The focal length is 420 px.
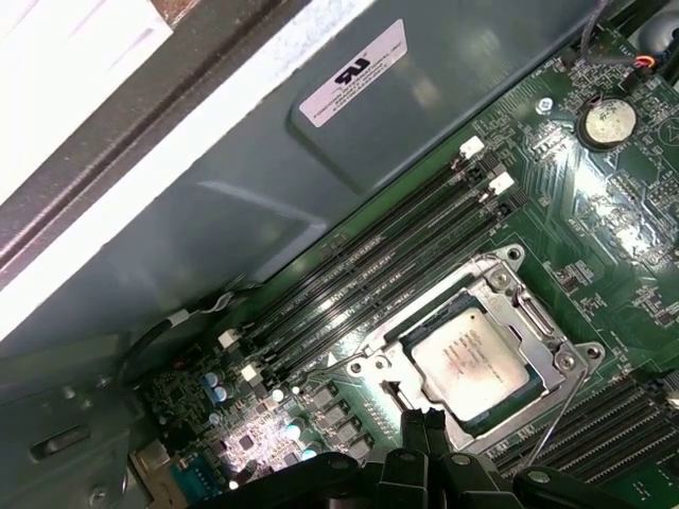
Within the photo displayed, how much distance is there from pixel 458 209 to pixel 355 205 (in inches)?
1.95

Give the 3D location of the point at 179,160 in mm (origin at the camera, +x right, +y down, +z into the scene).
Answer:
(-26, -17, 68)

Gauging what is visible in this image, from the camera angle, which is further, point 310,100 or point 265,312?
point 265,312

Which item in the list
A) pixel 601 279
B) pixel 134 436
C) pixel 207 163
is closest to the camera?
pixel 207 163

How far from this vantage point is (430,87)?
138mm

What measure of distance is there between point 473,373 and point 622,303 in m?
0.07

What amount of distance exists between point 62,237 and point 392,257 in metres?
0.15

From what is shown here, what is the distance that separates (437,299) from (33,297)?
6.38 inches

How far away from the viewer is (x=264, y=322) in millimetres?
221

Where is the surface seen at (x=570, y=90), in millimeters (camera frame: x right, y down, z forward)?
(106, -78, 188)

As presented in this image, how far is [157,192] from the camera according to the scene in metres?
0.07

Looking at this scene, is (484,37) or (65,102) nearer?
(484,37)

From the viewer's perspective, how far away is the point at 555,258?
0.19 m

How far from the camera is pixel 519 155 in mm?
194

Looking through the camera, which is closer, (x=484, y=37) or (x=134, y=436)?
(x=484, y=37)

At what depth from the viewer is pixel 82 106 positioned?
0.27 meters

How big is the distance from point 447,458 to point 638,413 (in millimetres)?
123

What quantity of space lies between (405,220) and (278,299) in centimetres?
7.6

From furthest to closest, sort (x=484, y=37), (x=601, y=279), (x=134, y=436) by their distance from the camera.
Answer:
(x=134, y=436) → (x=601, y=279) → (x=484, y=37)

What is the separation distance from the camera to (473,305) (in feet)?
0.63

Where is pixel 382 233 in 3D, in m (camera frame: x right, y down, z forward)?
(0.022, -0.014, 0.207)

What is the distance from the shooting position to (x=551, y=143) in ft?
0.62

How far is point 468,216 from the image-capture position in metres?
0.20
